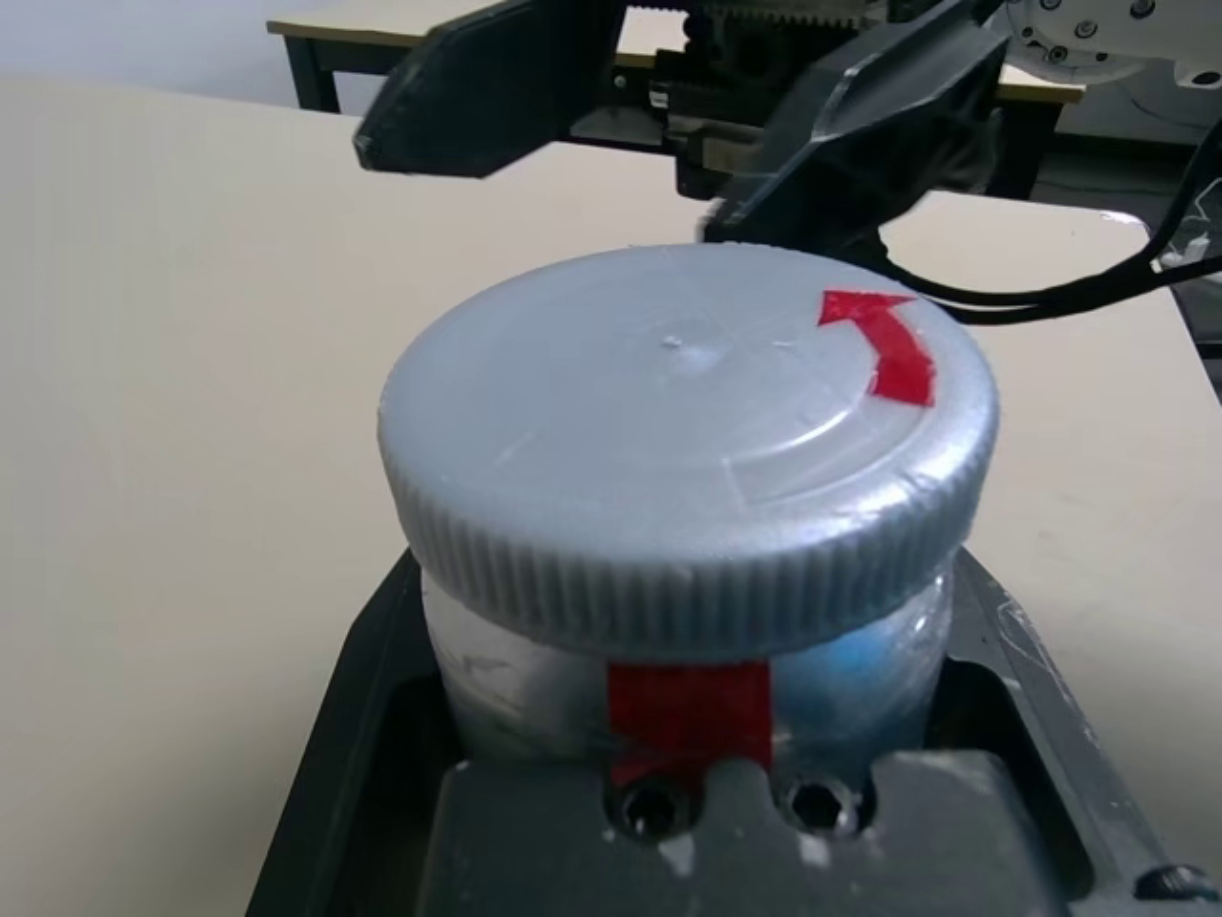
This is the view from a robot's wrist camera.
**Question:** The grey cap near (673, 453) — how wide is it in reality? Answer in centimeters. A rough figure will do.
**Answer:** about 5 cm

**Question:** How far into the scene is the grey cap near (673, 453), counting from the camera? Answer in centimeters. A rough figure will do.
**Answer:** about 6 cm

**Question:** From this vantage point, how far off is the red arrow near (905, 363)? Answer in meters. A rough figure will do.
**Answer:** about 0.07 m

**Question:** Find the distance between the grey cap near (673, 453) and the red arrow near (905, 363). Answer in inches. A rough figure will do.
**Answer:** about 1 in

